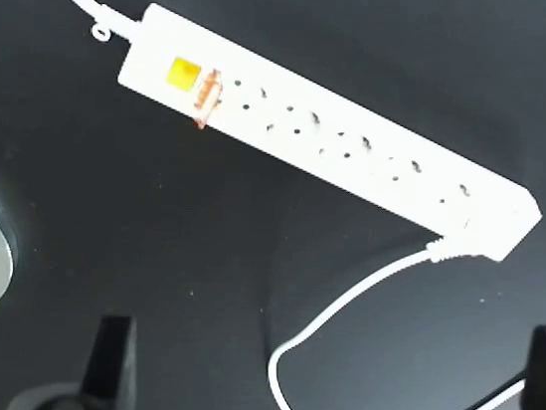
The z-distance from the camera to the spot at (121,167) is 22.9 inches.
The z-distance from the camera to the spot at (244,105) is 20.5 inches.
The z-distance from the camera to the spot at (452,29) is 20.9 inches.
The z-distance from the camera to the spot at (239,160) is 22.9 inches.
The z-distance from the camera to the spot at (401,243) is 24.5 inches.
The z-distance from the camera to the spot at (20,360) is 27.2 inches.
